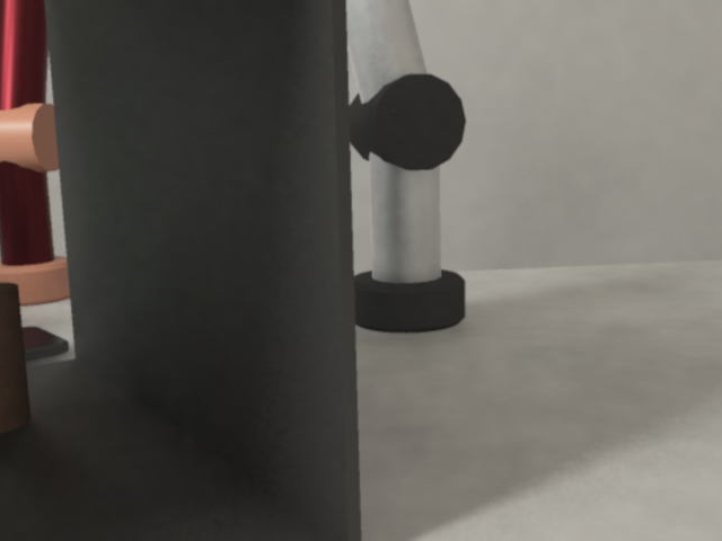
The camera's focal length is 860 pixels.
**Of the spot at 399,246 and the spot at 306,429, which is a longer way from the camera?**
The spot at 399,246

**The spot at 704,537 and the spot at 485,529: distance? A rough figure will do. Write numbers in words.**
Eight centimetres

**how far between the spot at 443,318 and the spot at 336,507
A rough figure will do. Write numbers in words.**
Thirty-four centimetres

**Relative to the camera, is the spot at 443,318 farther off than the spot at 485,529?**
Yes

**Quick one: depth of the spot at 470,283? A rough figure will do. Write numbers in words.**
Eighty-two centimetres

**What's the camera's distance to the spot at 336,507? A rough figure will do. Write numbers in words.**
Thirty centimetres

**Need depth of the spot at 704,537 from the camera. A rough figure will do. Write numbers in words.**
Thirty-two centimetres

